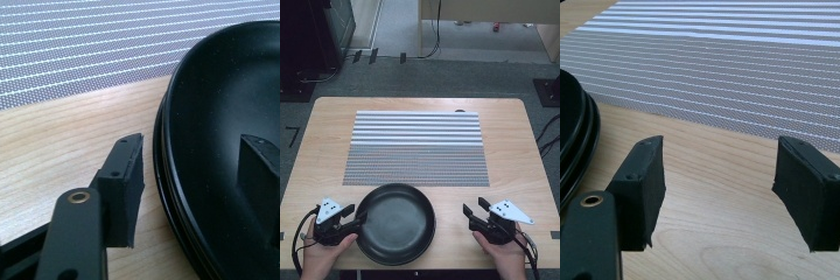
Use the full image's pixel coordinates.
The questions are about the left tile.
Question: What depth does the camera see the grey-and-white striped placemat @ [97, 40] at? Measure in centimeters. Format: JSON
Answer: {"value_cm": 21.6}

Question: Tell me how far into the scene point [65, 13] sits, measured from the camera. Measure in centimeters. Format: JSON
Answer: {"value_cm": 23.2}

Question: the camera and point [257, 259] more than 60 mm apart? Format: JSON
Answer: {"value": true}

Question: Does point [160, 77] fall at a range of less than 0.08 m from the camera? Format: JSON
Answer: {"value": false}

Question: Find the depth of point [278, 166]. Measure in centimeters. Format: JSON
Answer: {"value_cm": 7.1}

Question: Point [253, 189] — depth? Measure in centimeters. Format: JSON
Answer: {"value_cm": 8.4}

